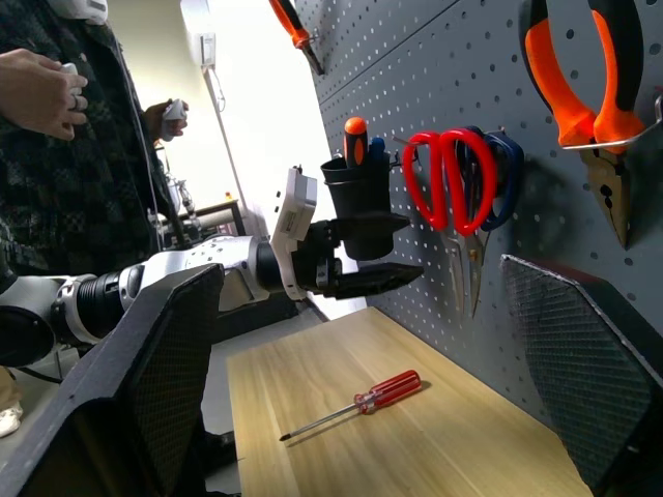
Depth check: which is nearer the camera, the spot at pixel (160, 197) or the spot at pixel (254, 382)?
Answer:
the spot at pixel (254, 382)
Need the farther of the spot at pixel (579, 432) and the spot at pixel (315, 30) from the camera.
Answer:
the spot at pixel (315, 30)
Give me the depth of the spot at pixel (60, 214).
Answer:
86.9cm
